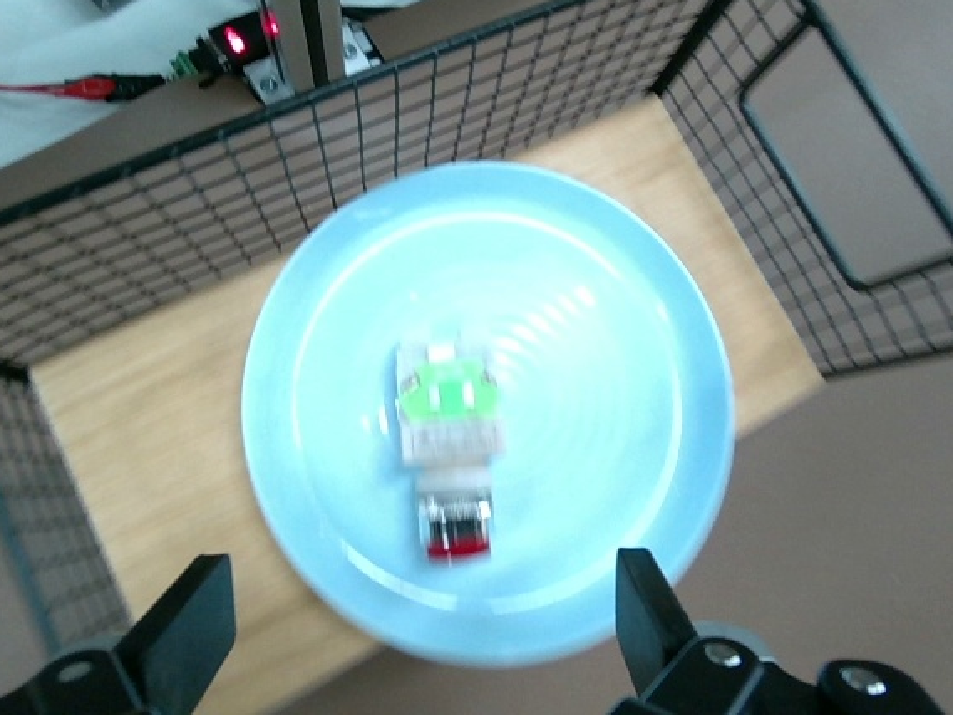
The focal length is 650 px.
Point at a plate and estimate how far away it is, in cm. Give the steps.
Position in the image: (592, 317)
Edges: (297, 568), (675, 256)
Size in the image = √((675 - 297)² + (568 - 256)²) = 490 px
Real size ≈ 18.9 cm
Depth = focal length × real size / size in the image = 650 × 18.9 / 490 = 25.1 cm
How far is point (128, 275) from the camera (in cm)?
21.9
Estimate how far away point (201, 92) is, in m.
0.436
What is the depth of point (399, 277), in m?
0.262
